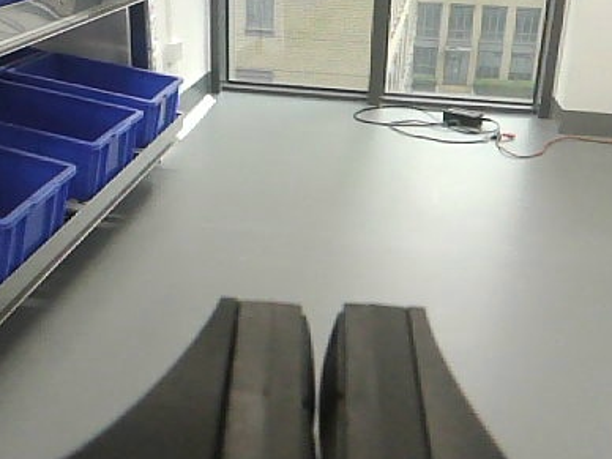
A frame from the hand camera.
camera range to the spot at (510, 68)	365 centimetres
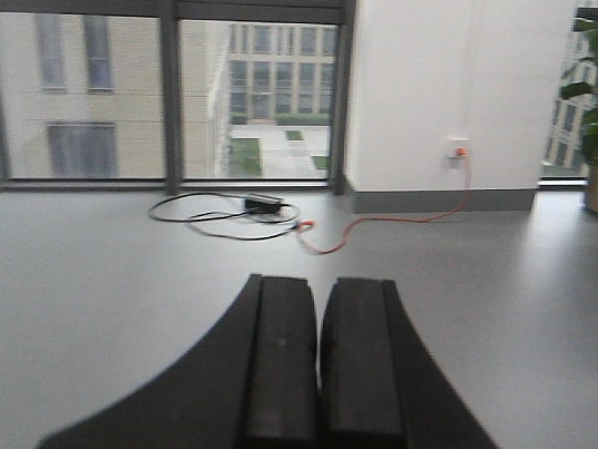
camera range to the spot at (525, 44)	240 centimetres
